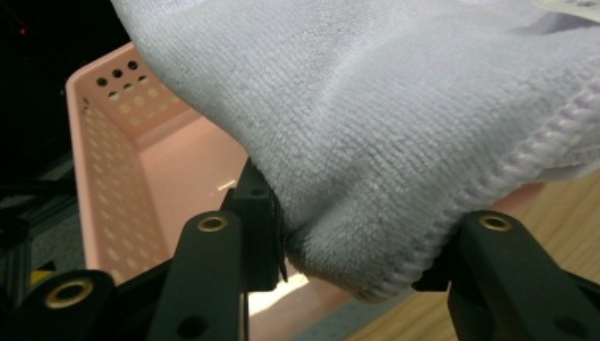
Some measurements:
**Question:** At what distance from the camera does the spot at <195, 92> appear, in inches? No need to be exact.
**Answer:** 4 inches

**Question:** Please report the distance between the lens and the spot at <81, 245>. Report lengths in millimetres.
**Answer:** 1209 millimetres

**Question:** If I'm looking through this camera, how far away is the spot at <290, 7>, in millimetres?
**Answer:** 98 millimetres

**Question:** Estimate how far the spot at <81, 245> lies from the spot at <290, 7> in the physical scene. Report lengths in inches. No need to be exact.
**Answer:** 54 inches

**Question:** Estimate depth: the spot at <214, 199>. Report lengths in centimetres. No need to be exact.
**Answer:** 29 centimetres

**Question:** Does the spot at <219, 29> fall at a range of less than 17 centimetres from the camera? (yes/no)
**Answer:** yes

